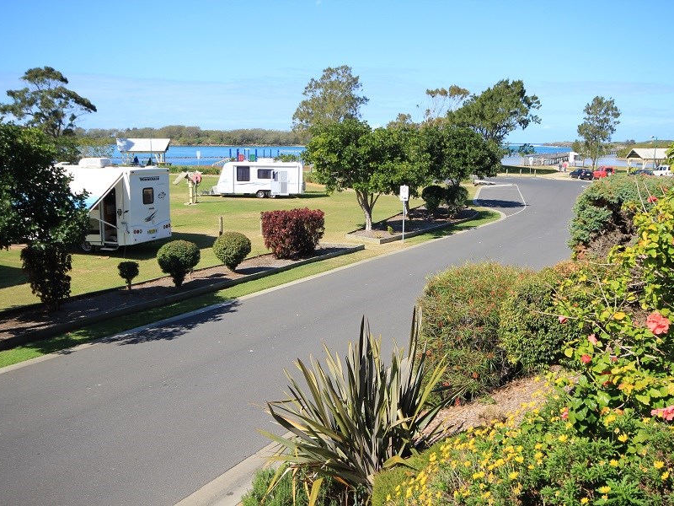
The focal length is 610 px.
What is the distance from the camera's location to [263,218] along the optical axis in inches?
772

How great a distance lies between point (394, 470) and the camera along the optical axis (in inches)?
195

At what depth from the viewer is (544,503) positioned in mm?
3495

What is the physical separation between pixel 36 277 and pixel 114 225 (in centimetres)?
785

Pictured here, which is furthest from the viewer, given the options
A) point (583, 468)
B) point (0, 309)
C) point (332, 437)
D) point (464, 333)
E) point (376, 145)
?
point (376, 145)

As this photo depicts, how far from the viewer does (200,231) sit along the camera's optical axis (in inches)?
1018

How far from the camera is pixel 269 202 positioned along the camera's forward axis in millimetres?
37635

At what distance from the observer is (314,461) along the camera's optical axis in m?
5.20

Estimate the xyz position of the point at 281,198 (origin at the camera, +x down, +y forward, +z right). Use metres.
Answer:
(-3.60, 40.69, -3.65)

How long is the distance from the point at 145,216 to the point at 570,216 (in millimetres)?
20712

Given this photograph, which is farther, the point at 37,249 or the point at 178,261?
the point at 178,261

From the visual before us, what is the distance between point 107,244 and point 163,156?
48.6 m

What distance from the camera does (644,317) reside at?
716 cm

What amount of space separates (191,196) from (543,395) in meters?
33.5

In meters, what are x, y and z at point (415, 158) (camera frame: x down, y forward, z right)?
(-3.83, 25.05, 3.22)

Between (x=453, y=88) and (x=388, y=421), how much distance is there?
72293mm

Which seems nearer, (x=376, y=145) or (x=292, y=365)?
(x=292, y=365)

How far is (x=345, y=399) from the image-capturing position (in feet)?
18.6

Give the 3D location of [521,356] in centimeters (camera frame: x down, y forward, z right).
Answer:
(121, 721, 217)

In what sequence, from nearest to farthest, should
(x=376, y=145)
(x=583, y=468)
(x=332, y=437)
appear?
1. (x=583, y=468)
2. (x=332, y=437)
3. (x=376, y=145)

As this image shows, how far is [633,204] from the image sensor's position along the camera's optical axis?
5.31 m

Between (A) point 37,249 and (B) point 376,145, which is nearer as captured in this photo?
(A) point 37,249

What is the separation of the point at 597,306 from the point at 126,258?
1800 cm
